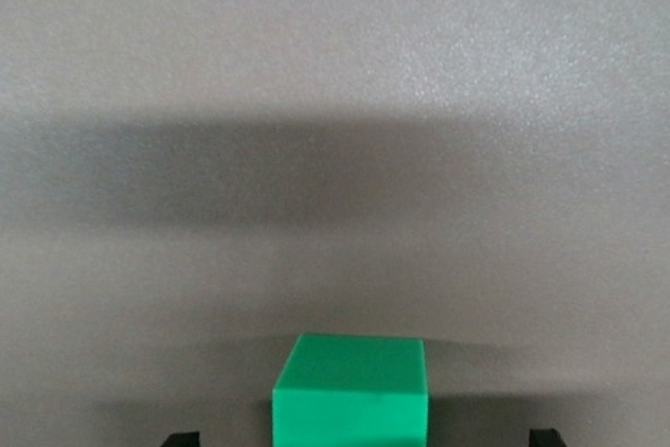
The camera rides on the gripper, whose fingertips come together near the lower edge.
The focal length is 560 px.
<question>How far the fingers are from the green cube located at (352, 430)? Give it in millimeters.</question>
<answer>It's 42 millimeters.</answer>
